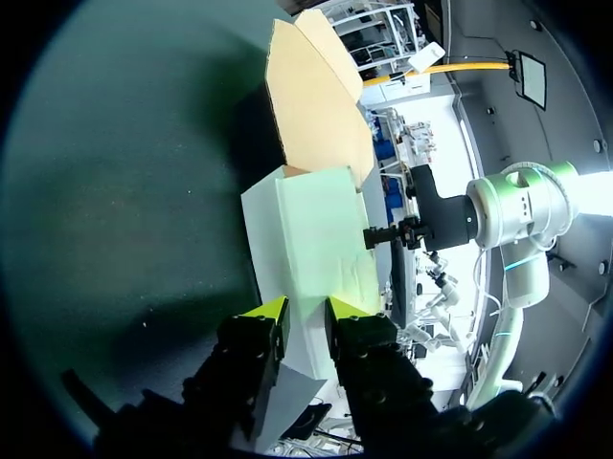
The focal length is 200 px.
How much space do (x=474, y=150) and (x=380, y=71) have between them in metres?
2.673

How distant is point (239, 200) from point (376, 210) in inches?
18.55

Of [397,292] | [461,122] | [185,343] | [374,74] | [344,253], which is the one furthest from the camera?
[461,122]

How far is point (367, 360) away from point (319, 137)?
154 millimetres

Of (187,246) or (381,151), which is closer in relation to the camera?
(187,246)

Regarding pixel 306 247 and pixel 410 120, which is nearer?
pixel 306 247

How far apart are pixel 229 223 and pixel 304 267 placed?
5.8cm

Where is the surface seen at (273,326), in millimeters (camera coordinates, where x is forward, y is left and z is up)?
(79, 15, -45)

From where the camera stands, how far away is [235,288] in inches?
4.89

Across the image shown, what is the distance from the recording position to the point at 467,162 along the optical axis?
3.380m

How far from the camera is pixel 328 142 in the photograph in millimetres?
169

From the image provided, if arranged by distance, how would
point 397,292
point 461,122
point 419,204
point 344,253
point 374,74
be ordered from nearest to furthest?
point 344,253 < point 419,204 < point 397,292 < point 374,74 < point 461,122

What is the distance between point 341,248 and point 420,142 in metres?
4.933

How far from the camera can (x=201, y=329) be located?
3.77 inches

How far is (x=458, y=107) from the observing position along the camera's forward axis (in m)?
3.236

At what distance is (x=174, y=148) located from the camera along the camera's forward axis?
95 mm

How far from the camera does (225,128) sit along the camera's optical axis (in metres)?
0.131

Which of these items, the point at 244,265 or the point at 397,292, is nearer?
the point at 244,265

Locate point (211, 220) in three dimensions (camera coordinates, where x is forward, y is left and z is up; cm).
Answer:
(11.6, 6.0, 0.2)

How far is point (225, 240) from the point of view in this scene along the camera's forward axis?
12.4 centimetres

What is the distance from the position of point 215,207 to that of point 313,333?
100 mm

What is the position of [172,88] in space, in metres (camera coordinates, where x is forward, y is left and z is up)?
(0.089, 0.090, 0.091)

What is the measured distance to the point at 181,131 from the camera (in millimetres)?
99
